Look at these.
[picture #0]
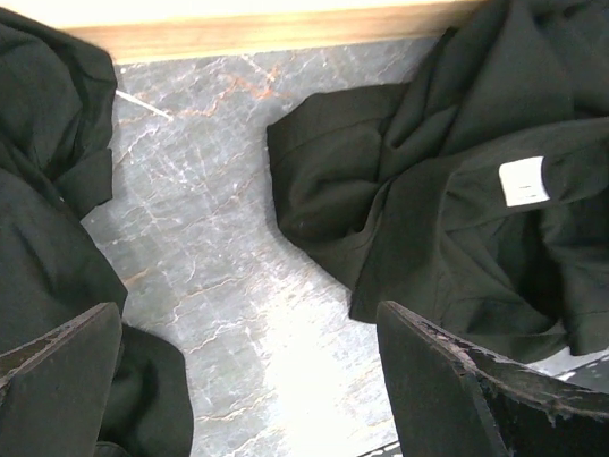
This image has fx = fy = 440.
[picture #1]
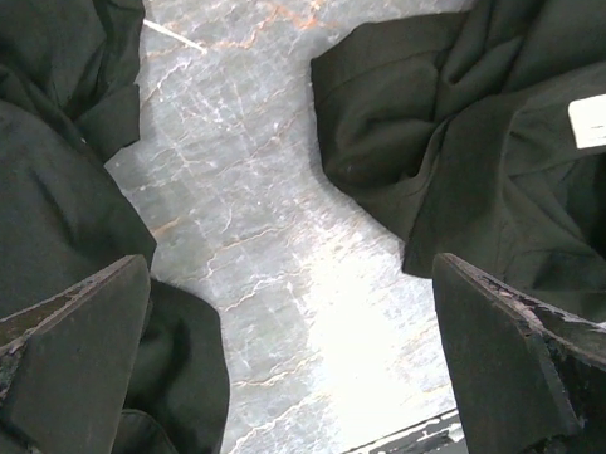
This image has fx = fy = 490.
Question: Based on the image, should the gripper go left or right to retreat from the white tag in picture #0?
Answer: Left

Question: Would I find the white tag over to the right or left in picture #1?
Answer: Right

